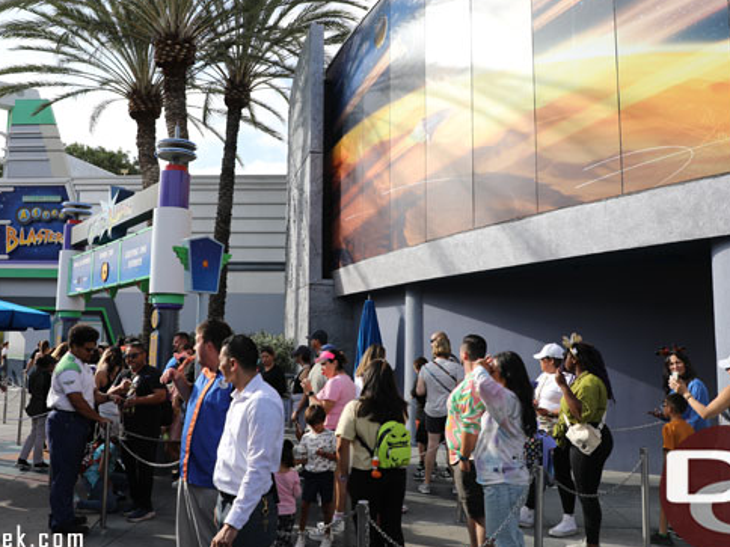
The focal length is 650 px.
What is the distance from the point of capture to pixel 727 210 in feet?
24.0

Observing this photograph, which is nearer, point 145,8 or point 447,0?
point 447,0

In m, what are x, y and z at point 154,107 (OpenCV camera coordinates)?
(-5.83, -4.59, 17.67)

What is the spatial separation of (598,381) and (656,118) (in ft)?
13.7

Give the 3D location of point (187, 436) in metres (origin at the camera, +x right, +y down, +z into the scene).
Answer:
(-1.03, 0.94, 3.71)

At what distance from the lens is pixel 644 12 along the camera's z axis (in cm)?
850

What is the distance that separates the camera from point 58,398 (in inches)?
235

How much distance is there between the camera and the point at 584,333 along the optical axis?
10682mm

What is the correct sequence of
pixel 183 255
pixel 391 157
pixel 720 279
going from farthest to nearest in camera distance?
pixel 391 157 → pixel 183 255 → pixel 720 279

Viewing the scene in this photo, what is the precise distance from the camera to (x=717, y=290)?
747 centimetres

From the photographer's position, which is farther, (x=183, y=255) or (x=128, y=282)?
(x=128, y=282)

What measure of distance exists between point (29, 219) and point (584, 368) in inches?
1101

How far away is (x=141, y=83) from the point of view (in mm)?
17284

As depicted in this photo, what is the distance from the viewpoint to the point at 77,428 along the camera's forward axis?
607cm

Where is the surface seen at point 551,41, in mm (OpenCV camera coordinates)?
(2818, -3520, 9887)

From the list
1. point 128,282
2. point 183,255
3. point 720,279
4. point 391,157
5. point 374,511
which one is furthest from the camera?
point 391,157

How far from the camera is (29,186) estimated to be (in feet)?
91.8

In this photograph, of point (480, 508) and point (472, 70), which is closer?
point (480, 508)

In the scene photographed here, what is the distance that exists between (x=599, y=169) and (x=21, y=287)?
26.3 metres

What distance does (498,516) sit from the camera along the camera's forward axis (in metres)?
4.67

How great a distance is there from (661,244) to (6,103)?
106ft

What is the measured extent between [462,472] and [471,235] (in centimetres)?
665

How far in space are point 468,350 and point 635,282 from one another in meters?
5.97
